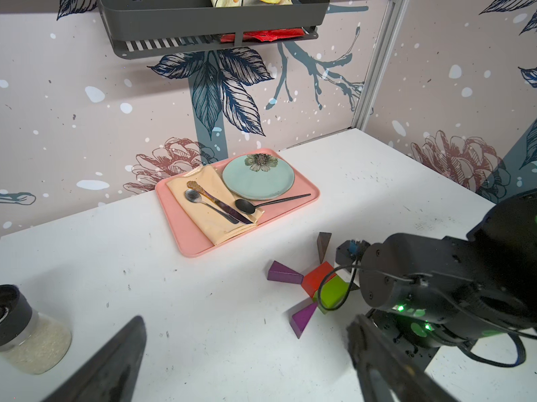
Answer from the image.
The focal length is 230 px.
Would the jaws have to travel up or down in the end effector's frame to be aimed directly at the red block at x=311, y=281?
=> down
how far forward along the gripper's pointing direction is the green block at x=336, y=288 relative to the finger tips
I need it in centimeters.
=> 21.9cm
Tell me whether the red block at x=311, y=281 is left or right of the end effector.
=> right
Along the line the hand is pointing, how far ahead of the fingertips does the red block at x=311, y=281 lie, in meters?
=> 0.231m
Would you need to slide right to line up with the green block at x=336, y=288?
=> yes
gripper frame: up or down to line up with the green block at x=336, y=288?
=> down
